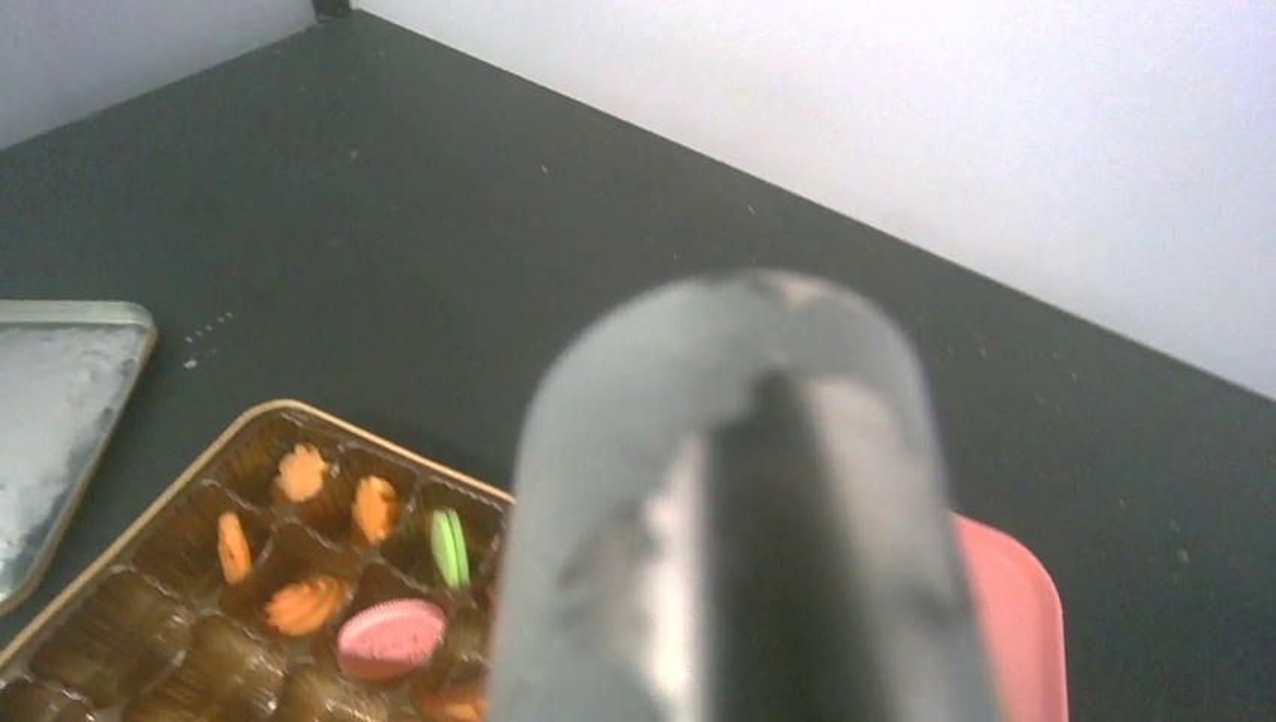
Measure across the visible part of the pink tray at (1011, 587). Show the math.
Physical span: about 4.0 cm
Edges: (981, 625), (1059, 605)
Apparent span = sqrt((1059 - 981)^2 + (625 - 605)^2) = 81 px
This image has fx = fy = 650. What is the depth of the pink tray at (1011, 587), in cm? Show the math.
Depth = focal length * physical span / apparent span = 650 * 4.0 / 81 = 32.1 cm
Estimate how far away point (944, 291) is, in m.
0.501
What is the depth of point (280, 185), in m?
0.489
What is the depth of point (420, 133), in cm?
55.5
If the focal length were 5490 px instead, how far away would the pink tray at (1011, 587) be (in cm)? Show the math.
Depth = focal length * physical span / apparent span = 5490 * 4.0 / 81 = 271.1 cm
